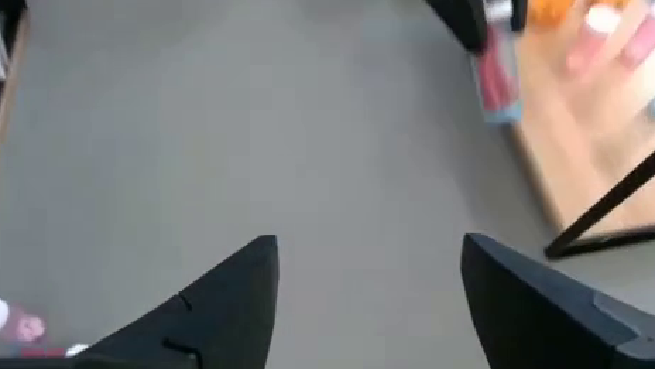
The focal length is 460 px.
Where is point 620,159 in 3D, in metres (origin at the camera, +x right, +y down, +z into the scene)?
(0.256, -0.022, 0.394)

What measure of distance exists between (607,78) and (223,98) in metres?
0.387

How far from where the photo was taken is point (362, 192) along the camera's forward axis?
43.7cm

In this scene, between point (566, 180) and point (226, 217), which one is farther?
point (226, 217)

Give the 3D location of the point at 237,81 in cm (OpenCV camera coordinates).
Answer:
(-9.8, -11.3, 50.5)

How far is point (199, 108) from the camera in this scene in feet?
1.609

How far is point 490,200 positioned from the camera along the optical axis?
42.9cm

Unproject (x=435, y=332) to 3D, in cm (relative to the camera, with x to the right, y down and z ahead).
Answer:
(8.9, 12.2, 37.6)

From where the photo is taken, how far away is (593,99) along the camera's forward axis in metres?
0.424

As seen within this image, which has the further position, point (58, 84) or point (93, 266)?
point (58, 84)

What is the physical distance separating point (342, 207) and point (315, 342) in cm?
12.3

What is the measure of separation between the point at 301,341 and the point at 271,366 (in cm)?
3.0

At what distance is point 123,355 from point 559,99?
45.3cm

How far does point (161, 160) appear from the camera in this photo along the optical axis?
46.2 cm

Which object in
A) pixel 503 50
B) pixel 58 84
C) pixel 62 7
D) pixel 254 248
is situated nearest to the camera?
pixel 254 248

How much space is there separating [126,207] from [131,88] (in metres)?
0.145

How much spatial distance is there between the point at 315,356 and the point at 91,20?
47.5 centimetres

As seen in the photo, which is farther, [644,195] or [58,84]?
[58,84]

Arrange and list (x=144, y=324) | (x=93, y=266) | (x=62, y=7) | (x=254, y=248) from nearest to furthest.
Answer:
(x=144, y=324) < (x=254, y=248) < (x=93, y=266) < (x=62, y=7)

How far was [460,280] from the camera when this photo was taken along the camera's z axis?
395mm

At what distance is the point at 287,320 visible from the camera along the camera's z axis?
386mm

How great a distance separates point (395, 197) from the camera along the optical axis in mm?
434

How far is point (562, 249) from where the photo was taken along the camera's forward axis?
37.7 cm
